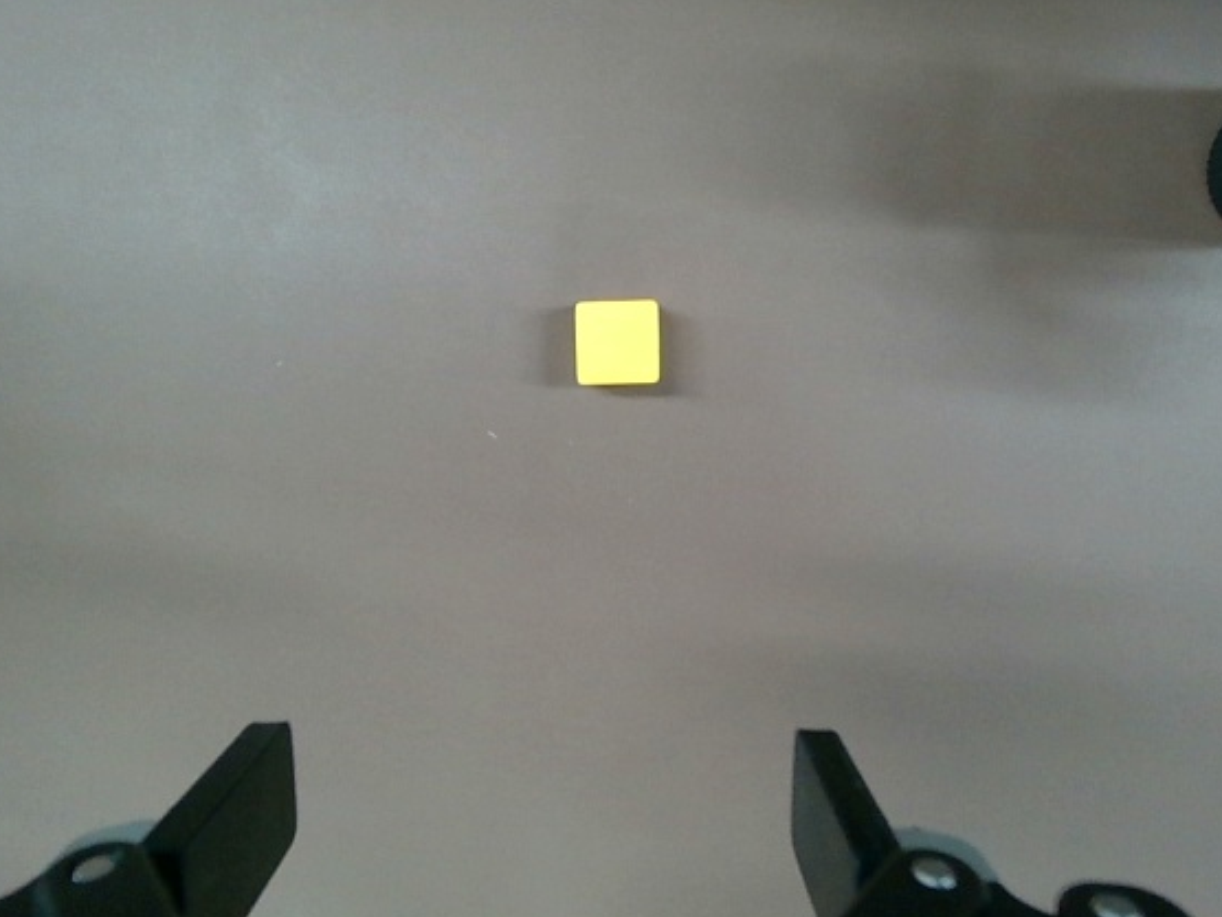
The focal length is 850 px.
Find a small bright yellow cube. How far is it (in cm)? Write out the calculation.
Location: (618, 333)
Edges: (575, 344), (659, 341)
Span in the image = √((659 - 575)² + (344 - 341)²) = 84 px
Actual span ≈ 5.0 cm
Depth = focal length · actual span / span in the image = 850 · 5.0 / 84 = 50.6 cm
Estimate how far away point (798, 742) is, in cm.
14.3
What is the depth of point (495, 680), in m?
0.592
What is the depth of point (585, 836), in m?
0.606
